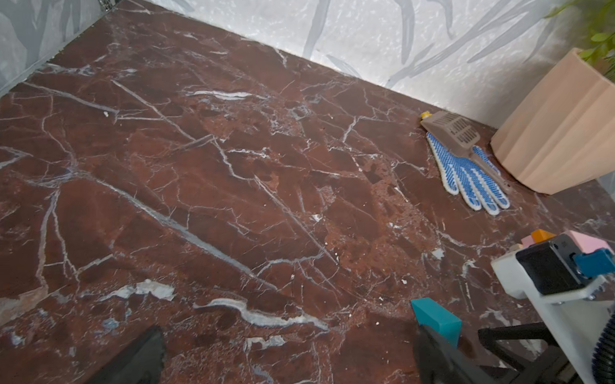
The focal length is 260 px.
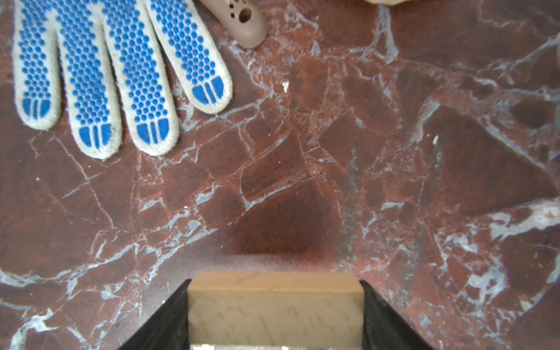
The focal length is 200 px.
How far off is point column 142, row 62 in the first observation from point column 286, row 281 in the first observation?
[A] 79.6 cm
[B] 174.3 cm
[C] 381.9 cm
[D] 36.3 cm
[D]
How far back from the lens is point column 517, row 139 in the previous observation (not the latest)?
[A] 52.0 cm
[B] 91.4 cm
[A]
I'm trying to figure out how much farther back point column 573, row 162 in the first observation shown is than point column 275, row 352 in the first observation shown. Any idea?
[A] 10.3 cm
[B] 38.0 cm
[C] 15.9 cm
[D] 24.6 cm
[D]
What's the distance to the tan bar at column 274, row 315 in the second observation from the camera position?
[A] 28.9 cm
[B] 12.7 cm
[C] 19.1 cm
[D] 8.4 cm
[D]
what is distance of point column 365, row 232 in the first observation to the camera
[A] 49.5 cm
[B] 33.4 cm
[B]
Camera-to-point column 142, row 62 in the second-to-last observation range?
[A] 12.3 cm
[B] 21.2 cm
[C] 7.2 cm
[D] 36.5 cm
[D]
